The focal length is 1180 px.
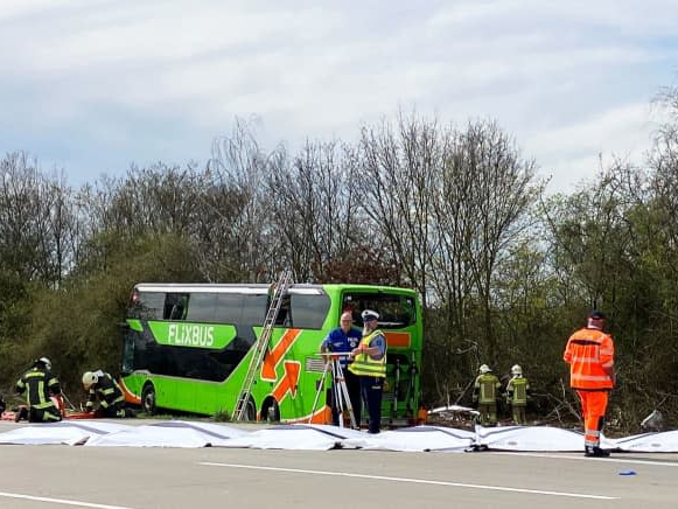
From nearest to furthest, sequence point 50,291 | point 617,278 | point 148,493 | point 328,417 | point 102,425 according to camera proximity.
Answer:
1. point 148,493
2. point 102,425
3. point 328,417
4. point 617,278
5. point 50,291

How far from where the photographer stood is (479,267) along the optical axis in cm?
3437

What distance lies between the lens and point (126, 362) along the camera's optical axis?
3205cm

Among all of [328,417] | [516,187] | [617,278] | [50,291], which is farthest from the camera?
[50,291]

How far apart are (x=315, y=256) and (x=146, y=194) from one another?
14.6m

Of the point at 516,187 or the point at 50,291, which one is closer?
the point at 516,187

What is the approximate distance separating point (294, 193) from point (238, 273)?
3.40m

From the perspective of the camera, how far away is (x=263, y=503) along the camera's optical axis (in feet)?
33.0

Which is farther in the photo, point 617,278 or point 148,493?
point 617,278

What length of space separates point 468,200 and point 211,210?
45.3 ft

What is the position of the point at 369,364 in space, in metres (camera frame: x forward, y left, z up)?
(18.14, -0.47, -1.69)

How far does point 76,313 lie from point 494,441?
26185 mm

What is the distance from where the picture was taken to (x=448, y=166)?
1386 inches

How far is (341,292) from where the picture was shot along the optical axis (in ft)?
80.5

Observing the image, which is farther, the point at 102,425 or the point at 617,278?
the point at 617,278

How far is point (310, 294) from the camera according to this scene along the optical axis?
994 inches

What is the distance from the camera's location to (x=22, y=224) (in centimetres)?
5160

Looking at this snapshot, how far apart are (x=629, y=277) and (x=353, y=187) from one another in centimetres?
1320

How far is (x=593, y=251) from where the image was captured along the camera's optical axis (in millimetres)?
28330

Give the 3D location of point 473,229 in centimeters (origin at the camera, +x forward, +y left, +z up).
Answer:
(3461, -392, 73)

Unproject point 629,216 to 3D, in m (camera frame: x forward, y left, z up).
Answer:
(27.23, -6.64, 0.87)

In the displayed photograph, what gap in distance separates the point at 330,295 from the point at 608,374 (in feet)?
33.8

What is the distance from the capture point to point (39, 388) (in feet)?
72.0
